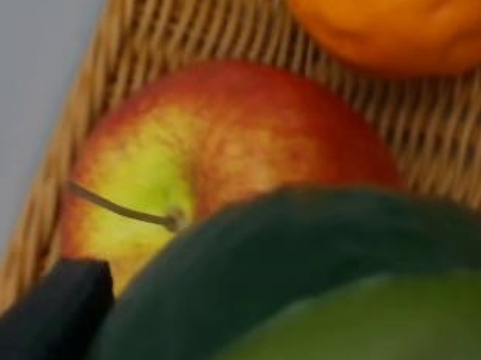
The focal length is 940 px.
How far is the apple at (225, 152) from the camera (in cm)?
20.0
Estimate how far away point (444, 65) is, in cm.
21.1
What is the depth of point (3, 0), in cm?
27.1
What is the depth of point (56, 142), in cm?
23.8
